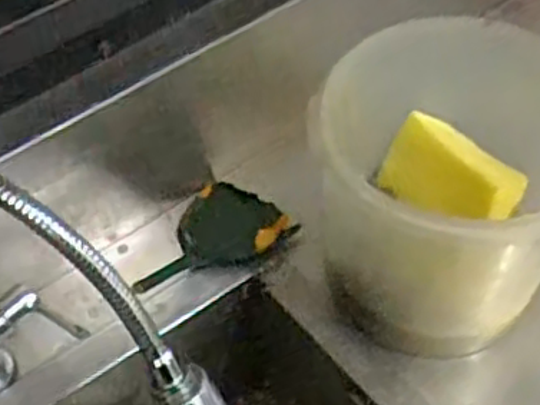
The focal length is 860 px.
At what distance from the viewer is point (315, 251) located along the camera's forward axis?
0.788 meters

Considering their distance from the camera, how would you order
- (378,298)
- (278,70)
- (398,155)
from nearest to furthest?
1. (378,298)
2. (398,155)
3. (278,70)

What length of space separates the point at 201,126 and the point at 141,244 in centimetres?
12.5

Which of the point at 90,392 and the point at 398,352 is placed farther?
the point at 90,392

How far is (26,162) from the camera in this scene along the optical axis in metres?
0.773

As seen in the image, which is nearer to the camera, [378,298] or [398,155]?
[378,298]

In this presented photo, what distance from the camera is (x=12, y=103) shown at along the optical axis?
611 millimetres

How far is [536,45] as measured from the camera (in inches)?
27.19

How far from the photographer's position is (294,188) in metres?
0.829

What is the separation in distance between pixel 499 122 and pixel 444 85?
0.056 meters

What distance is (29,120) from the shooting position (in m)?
0.625

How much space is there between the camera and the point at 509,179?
0.671 m

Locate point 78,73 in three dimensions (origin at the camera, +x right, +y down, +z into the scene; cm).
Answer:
(-13.8, -9.2, 63.2)

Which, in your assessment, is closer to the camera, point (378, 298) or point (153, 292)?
point (378, 298)

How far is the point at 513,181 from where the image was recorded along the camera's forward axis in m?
0.671

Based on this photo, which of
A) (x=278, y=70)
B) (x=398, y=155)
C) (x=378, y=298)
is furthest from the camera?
(x=278, y=70)

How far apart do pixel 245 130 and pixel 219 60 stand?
0.070 meters

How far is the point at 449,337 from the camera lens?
686 mm

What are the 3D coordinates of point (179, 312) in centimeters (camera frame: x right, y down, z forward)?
(-7.8, 9.5, 74.0)

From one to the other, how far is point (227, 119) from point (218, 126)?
11 millimetres

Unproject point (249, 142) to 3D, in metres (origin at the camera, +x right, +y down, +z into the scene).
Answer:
(-0.019, -0.057, 0.835)

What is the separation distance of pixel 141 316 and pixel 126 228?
0.328m

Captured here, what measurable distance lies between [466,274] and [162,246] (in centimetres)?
29.8
